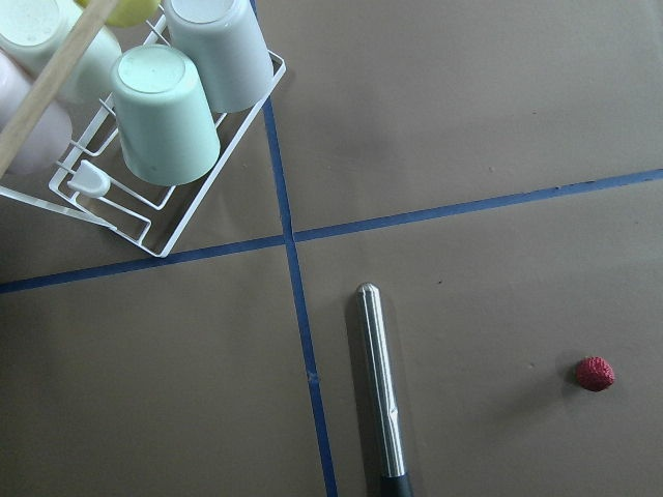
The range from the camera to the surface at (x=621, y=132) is 18.5 in.
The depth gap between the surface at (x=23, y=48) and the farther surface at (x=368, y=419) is 4.6 in.
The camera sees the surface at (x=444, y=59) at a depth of 18.8 in.
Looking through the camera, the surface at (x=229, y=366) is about 17.8 in away.
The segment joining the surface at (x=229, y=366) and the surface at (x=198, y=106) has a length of 9.4 in.
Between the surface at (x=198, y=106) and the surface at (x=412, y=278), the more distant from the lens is the surface at (x=412, y=278).
